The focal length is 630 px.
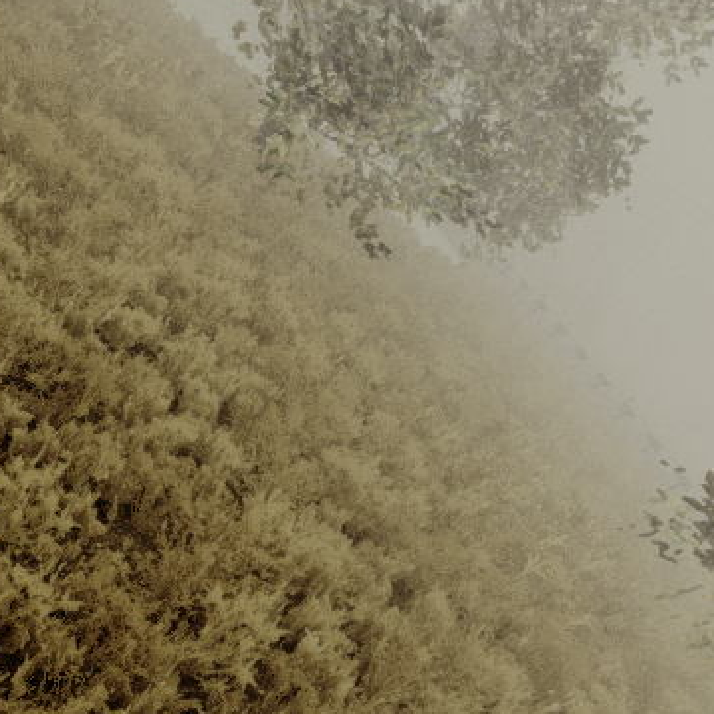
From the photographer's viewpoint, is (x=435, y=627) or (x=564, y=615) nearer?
(x=435, y=627)

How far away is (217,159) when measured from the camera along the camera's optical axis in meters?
11.3

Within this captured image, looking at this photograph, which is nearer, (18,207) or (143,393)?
(143,393)

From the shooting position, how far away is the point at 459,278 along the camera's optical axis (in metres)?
23.4

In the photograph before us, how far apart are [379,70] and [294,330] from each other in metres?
3.55

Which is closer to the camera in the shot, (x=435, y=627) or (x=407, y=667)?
(x=407, y=667)

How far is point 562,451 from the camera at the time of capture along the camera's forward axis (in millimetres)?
14585

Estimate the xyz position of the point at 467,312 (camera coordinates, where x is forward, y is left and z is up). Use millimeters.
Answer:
(18382, -3022, 1077)

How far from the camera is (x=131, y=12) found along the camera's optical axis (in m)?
14.7

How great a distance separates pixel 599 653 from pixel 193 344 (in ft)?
21.2

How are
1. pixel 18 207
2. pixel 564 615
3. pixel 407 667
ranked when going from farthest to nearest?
pixel 564 615 > pixel 18 207 > pixel 407 667

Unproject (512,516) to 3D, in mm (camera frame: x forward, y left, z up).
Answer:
(9264, -2296, -2407)

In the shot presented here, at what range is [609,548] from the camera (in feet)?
33.4

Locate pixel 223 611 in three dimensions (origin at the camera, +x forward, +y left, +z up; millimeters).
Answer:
(3463, 781, -1490)

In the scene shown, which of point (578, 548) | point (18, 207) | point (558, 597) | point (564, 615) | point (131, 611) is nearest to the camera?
point (131, 611)

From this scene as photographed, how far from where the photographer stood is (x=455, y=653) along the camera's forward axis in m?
5.20

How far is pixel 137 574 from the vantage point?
390cm

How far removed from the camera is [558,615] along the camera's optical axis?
7.20 metres

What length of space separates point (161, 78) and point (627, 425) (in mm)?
24609

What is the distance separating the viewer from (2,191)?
5380 mm

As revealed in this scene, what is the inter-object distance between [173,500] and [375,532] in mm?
3013

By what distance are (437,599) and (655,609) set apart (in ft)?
23.2
